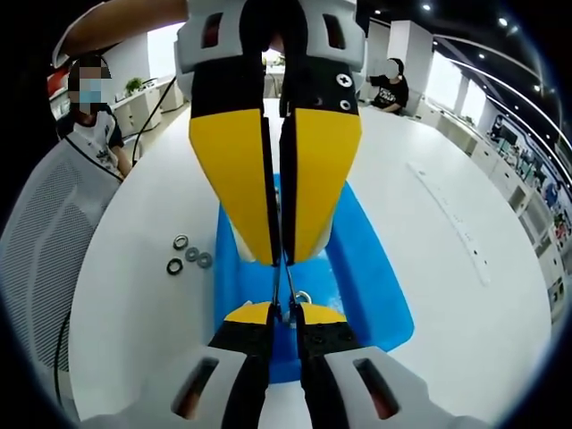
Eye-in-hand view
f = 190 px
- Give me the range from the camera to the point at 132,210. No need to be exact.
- ~0.21 meters
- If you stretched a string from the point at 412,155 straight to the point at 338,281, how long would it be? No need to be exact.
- ~0.39 meters
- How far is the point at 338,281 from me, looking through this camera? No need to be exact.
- ~0.16 meters
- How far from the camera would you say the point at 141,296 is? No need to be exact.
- ~0.13 meters
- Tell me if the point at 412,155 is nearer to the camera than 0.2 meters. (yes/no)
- no
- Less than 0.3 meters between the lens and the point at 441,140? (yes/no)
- no
